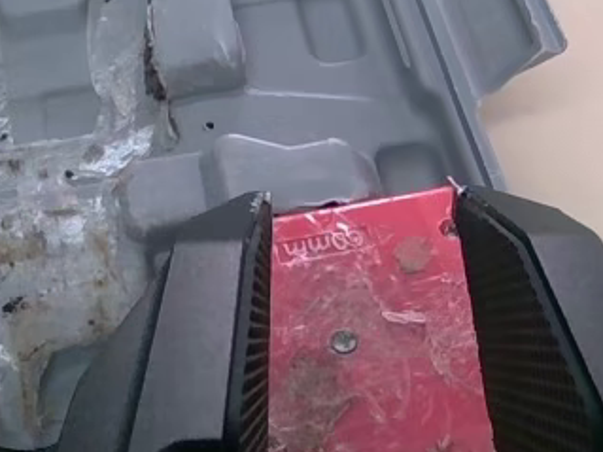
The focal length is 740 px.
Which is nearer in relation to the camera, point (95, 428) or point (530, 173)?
point (95, 428)

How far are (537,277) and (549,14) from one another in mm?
90

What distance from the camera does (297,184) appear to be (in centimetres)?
14.8

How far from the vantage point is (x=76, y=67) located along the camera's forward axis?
0.17m

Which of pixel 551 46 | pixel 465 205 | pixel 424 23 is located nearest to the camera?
pixel 465 205

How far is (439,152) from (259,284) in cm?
8.6

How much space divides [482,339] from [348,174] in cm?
6.3

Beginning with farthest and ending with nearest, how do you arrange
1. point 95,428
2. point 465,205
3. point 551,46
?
point 551,46
point 465,205
point 95,428

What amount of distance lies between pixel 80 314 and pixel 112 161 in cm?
3.4

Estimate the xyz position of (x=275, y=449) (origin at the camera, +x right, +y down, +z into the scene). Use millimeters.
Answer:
(-4, 35, 123)

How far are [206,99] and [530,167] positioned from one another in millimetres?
77

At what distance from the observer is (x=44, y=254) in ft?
0.49

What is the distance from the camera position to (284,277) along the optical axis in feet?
0.45

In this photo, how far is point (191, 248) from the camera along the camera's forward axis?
79 millimetres

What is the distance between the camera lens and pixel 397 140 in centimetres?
16.1

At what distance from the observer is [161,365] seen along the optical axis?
0.220 feet

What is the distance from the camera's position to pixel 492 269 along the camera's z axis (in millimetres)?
85

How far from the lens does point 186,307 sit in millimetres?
72

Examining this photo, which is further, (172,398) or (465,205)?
(465,205)

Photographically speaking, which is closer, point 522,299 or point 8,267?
point 522,299

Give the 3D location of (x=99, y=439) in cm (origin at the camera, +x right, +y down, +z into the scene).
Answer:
(-1.7, 1.7, 6.3)

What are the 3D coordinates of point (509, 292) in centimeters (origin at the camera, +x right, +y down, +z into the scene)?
(2.2, 0.7, 8.0)

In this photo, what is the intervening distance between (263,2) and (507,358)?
12.0cm
